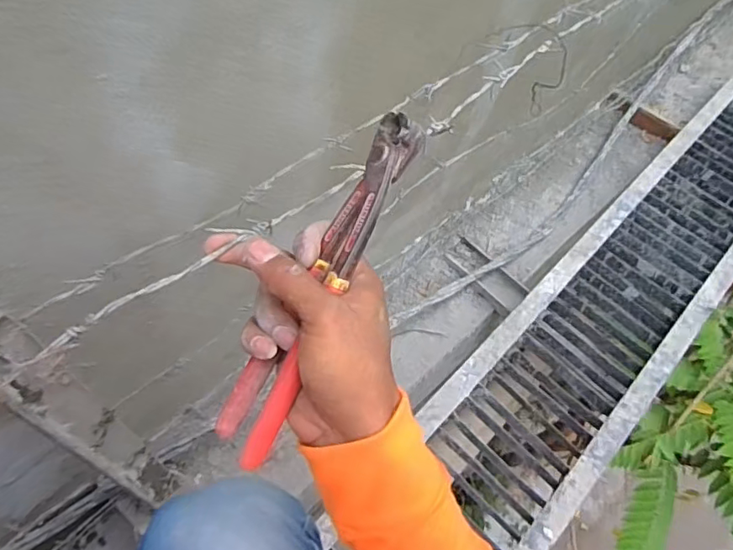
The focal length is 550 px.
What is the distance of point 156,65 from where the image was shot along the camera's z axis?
432 mm

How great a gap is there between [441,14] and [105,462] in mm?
688

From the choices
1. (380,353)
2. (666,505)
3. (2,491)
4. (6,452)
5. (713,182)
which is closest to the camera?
(380,353)

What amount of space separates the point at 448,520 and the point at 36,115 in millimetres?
392

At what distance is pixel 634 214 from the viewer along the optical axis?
3.762ft

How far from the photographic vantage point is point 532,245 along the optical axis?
126.6cm

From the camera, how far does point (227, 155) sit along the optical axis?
547 millimetres

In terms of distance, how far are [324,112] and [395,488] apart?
1.452 feet

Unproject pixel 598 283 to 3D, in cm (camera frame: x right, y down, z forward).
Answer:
(43.9, 1.7, 105.9)

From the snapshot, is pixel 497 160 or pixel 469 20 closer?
pixel 469 20

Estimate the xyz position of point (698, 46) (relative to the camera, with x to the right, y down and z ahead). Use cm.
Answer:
(96.3, -66.3, 162.5)

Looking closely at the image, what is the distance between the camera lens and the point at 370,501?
1.008 feet

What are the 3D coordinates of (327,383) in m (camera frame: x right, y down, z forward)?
(-0.020, 0.056, 0.287)

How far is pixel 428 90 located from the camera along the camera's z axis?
610 mm

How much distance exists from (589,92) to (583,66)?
0.19 meters

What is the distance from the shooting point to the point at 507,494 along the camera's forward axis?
84.6 cm

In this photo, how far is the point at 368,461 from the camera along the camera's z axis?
29.8cm

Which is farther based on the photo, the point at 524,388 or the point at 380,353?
the point at 524,388

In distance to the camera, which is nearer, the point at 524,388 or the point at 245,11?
the point at 245,11

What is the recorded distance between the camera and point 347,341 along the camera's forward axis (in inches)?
11.35

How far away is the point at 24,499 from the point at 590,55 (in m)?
1.24

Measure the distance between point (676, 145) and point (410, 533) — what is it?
48.24 inches

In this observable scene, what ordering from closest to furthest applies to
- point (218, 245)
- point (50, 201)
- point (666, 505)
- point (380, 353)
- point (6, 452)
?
point (380, 353) < point (218, 245) < point (50, 201) < point (6, 452) < point (666, 505)
